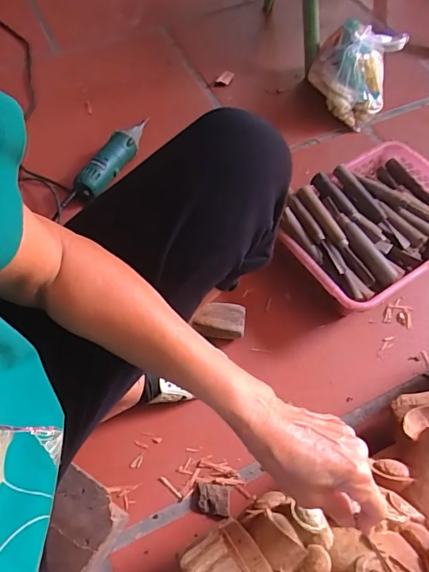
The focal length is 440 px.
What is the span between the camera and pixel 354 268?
67.5cm

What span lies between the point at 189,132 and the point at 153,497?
464 mm

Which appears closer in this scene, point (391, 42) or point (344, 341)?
point (344, 341)

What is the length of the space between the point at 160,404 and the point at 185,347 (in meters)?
0.323

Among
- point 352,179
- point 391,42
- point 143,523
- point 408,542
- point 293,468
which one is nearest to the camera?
point 293,468

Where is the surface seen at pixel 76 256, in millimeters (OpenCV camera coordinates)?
(-111, -23, 355)

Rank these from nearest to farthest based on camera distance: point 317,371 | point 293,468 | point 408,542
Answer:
point 293,468, point 408,542, point 317,371

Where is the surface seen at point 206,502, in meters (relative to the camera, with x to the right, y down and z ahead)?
(-0.011, 0.287, 0.578)

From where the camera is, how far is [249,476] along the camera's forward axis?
0.599 meters

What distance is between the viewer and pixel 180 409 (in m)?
0.642

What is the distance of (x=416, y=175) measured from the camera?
0.804 m

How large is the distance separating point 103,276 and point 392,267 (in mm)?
498

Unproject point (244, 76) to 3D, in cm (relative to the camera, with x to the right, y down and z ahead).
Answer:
(7.2, -49.8, 105.4)

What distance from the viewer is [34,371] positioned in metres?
0.331

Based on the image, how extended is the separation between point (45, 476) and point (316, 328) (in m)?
0.492

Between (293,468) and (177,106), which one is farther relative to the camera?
(177,106)

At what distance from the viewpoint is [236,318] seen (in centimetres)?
67.7

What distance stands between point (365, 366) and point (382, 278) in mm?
139

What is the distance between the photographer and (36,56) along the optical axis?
1011 mm

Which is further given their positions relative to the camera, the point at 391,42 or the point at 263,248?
the point at 391,42

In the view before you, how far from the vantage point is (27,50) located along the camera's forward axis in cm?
101.9

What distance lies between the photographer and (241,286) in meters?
0.738

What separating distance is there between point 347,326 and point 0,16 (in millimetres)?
1051
